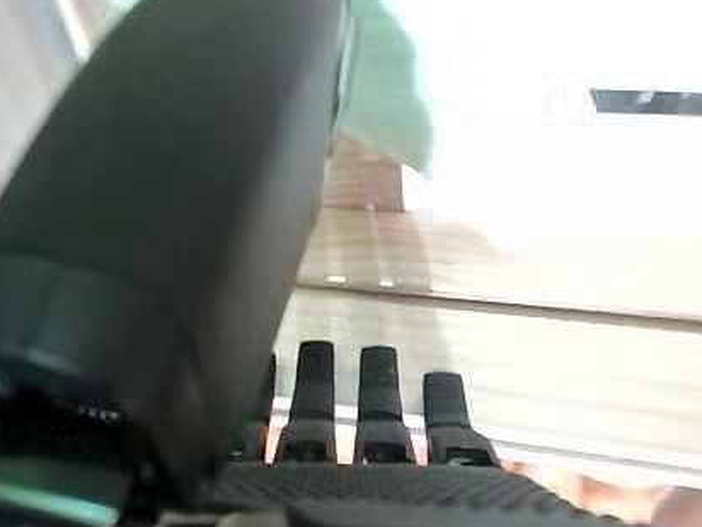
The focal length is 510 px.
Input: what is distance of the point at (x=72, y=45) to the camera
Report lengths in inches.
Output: It's about 7.4 inches away.
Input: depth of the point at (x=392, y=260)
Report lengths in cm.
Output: 26.2 centimeters from the camera.
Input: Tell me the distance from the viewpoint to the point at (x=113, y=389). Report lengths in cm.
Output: The camera is 4.6 centimeters from the point at (x=113, y=389).
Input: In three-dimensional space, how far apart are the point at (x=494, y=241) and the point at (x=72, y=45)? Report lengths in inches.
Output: Roughly 8.0 inches in a straight line.
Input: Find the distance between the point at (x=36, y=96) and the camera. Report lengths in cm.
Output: I'd say 17.4 centimeters.
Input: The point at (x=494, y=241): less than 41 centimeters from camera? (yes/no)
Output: yes
